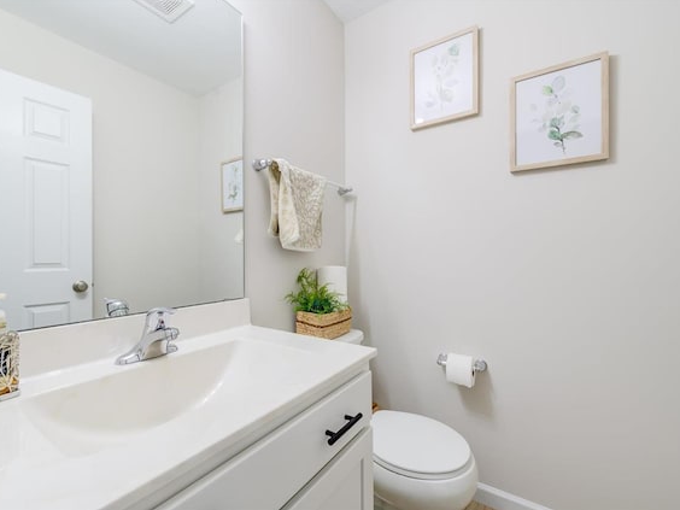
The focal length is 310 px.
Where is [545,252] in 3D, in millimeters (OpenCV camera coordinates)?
(756, -9, 1187)

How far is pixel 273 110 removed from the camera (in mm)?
1231

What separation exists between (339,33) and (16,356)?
1.80 m

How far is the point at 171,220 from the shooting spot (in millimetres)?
906

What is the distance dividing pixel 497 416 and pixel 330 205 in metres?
1.16

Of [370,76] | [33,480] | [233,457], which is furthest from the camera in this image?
[370,76]

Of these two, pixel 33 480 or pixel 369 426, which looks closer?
pixel 33 480

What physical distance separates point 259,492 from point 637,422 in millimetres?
1262

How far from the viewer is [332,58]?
1568 millimetres

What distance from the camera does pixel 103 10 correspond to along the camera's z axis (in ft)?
2.49

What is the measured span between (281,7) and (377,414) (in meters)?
1.70

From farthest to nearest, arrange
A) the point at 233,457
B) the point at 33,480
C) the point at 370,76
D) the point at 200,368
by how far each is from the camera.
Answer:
the point at 370,76
the point at 200,368
the point at 233,457
the point at 33,480

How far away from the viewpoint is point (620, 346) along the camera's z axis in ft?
3.56

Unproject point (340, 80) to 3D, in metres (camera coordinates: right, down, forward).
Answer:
(0.00, -0.91, 1.63)

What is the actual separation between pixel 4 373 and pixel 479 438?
1.50m

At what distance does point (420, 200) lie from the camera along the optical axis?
4.73 feet

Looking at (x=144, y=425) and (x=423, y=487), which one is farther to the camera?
(x=423, y=487)

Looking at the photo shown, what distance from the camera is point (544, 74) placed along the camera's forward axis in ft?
3.84

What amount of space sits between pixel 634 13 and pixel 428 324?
1.28 m

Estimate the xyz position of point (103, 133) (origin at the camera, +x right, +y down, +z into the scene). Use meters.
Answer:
(-0.58, -0.30, 0.75)

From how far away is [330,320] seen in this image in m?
1.26

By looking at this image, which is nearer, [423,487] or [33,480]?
[33,480]

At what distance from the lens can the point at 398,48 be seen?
148 cm
